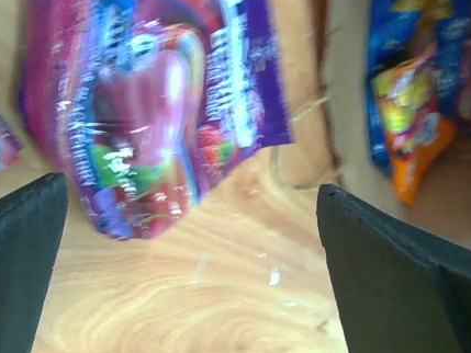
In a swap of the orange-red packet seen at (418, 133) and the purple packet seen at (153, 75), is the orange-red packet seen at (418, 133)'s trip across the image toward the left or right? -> left
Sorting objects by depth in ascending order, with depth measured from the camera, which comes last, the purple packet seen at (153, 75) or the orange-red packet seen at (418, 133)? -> the orange-red packet
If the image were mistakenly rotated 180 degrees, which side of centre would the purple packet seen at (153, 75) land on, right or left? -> right
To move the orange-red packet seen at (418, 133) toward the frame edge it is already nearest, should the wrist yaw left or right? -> left
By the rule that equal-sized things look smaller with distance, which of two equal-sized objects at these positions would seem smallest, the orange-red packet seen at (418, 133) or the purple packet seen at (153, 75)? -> the orange-red packet
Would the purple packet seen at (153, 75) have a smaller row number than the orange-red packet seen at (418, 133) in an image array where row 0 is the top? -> yes
